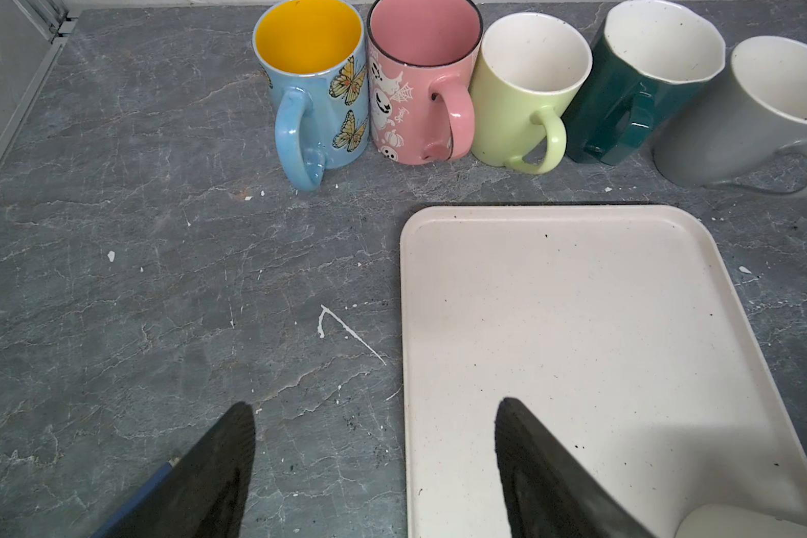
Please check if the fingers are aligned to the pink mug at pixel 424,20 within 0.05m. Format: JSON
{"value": false}

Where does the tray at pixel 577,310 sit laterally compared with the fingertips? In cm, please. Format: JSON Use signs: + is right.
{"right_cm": 16.8}

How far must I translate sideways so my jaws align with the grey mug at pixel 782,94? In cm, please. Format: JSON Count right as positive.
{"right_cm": 31.3}

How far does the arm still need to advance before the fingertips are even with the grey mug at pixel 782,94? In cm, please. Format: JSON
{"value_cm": 21.6}

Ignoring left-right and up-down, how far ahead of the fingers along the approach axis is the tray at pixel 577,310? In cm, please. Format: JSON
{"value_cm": 16.3}

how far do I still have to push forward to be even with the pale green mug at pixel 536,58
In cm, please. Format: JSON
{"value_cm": 26.8}

